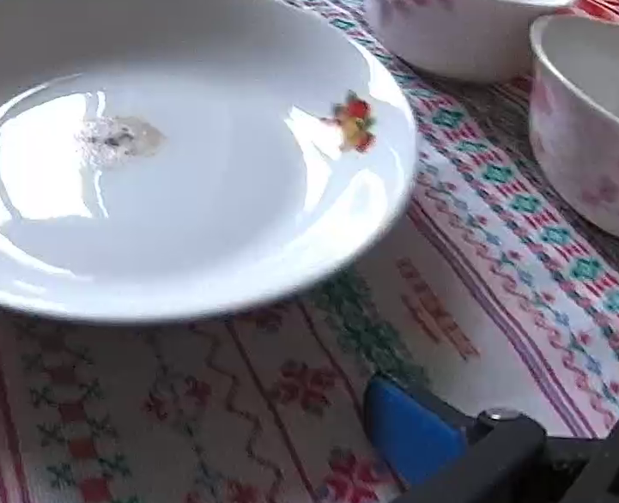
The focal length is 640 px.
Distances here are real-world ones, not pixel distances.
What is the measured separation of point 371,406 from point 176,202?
9.4cm

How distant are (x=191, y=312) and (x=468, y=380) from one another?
0.273 feet

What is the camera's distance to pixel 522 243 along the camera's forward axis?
0.709 feet

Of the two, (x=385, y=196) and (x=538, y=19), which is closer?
(x=385, y=196)

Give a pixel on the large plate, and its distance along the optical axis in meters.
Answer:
[130,154], 0.210 meters

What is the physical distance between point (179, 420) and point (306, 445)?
3.1 centimetres

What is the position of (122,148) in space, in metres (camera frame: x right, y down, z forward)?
(-0.064, -0.035, 0.211)

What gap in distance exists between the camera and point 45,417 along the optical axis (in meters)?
0.139

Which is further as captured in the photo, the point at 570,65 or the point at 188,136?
the point at 570,65

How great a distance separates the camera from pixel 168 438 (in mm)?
143

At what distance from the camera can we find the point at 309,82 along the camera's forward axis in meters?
0.233

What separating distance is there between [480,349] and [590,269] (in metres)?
0.064

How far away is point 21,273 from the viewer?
0.529 feet

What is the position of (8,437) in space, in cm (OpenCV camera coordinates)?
(-6.8, 4.5, 13.3)

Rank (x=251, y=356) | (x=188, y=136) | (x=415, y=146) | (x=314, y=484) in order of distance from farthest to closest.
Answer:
(x=188, y=136)
(x=415, y=146)
(x=251, y=356)
(x=314, y=484)

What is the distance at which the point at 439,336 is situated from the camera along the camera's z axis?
0.181m

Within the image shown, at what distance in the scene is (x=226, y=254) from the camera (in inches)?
7.25

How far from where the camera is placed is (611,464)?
83 mm
